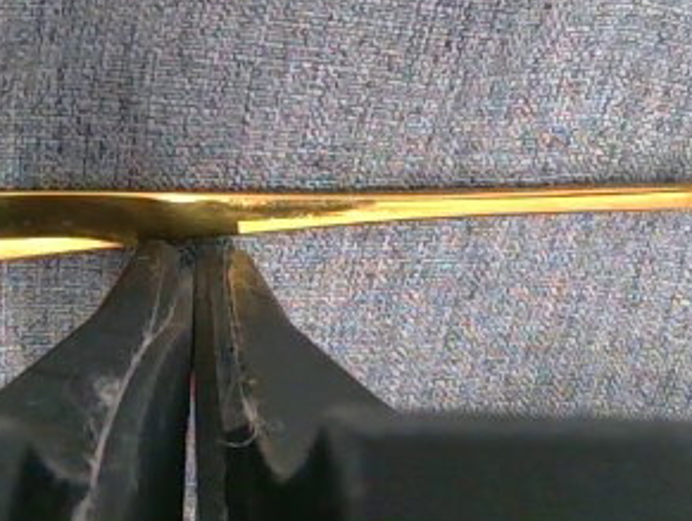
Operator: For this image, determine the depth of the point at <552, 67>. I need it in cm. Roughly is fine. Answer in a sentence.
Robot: From the lens, the point at <552, 67> is about 15cm away.
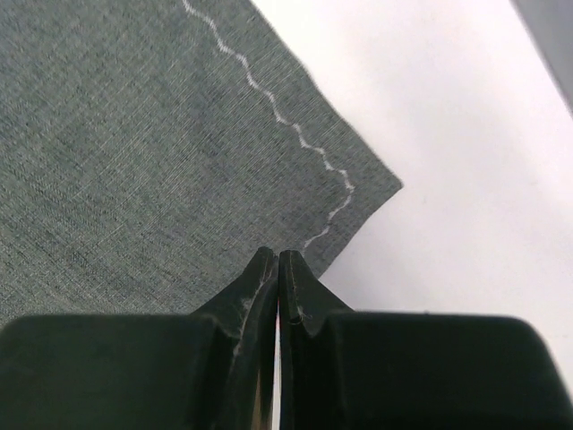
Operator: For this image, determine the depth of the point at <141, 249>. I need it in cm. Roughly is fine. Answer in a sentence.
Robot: From the lens, the point at <141, 249> is about 19cm away.
